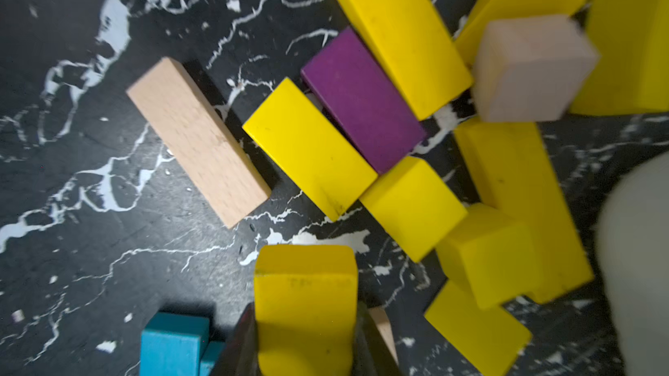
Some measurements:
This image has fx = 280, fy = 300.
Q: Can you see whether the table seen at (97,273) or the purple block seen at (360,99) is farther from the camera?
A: The table
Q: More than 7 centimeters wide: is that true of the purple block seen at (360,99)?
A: No
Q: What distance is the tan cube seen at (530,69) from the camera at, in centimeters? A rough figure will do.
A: Approximately 10 centimeters
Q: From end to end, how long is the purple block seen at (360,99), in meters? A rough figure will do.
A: Approximately 0.06 meters
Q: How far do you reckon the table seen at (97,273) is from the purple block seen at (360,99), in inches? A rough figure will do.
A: Approximately 6 inches
